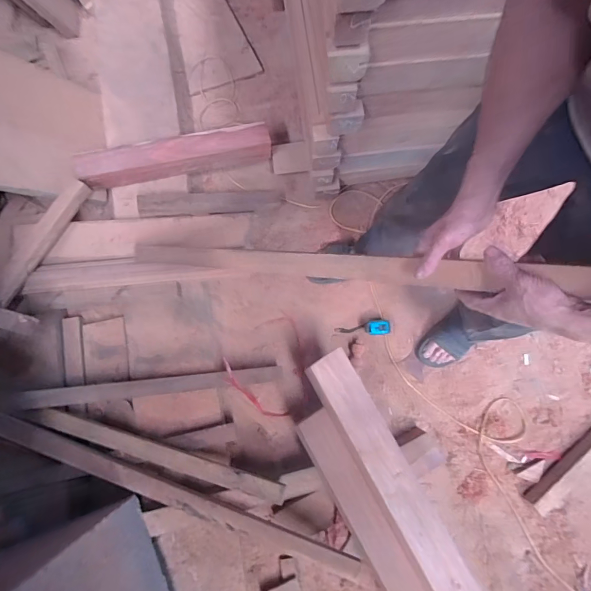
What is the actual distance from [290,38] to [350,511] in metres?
1.499

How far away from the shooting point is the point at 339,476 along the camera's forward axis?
856 mm

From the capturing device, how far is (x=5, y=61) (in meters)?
1.048

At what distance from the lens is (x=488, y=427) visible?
3.369 feet

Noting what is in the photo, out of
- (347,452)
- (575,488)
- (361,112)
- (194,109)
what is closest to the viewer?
(361,112)

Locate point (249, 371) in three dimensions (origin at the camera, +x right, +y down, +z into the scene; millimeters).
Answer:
(-126, 209, 992)

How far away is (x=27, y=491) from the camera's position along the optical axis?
88.8 centimetres

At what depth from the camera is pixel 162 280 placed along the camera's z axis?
100.1 centimetres

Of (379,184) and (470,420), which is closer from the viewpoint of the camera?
(470,420)

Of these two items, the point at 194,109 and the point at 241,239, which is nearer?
the point at 241,239

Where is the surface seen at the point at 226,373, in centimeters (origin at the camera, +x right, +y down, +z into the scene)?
(-18.7, 21.0, 97.4)

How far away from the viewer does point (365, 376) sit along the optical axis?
1.060 meters

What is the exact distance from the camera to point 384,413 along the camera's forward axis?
3.417 feet

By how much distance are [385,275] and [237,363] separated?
0.624 m

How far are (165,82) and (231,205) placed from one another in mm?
488

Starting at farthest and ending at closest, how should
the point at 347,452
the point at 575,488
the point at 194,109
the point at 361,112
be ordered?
the point at 194,109 > the point at 575,488 > the point at 347,452 > the point at 361,112

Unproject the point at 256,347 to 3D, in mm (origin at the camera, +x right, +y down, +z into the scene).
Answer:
(-118, 157, 1086)

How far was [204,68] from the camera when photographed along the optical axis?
4.166 feet

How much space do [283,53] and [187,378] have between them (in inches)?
46.00

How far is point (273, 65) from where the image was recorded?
50.81 inches

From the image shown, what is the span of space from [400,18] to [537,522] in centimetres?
124.2

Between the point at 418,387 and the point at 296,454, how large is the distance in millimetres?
408

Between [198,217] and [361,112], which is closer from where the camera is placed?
[361,112]
